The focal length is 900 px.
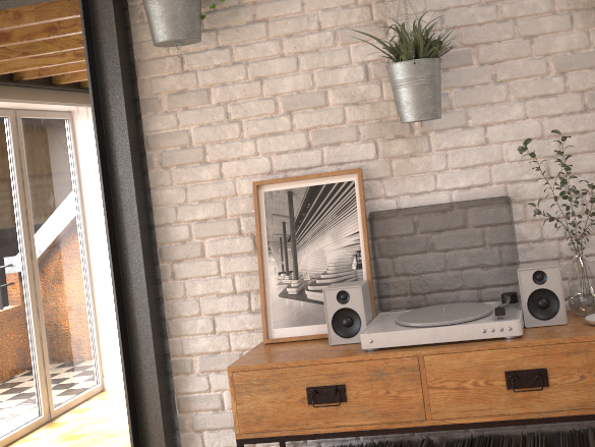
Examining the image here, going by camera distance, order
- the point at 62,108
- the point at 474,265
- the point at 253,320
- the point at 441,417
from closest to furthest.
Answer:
the point at 441,417 < the point at 474,265 < the point at 253,320 < the point at 62,108

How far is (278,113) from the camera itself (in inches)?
132

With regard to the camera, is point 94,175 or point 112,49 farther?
point 94,175

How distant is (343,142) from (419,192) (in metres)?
0.34

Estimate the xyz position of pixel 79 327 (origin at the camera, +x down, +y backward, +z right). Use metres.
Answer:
(0.79, -7.30, -1.68)

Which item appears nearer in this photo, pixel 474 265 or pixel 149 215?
pixel 474 265

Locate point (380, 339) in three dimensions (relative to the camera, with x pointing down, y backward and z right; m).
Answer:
(0.36, -2.89, 0.26)

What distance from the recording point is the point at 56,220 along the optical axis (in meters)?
7.09

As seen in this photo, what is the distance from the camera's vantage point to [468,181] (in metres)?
3.18

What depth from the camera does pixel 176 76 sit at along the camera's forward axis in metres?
3.44

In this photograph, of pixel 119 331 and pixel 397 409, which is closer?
pixel 397 409

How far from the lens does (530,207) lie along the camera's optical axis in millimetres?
3127

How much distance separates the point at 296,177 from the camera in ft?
10.8

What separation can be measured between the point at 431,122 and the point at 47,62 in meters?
3.16

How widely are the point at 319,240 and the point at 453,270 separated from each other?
49 centimetres

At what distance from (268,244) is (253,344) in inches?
15.6

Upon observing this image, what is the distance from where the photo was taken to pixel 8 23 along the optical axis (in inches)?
165

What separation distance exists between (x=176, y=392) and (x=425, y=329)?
115 cm

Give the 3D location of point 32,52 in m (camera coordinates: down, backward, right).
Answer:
(-0.95, -5.07, -1.48)

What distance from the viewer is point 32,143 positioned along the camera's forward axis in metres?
6.86

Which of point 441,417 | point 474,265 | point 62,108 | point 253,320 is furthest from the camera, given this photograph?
point 62,108

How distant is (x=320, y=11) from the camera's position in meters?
3.26

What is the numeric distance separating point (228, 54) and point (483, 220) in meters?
1.13
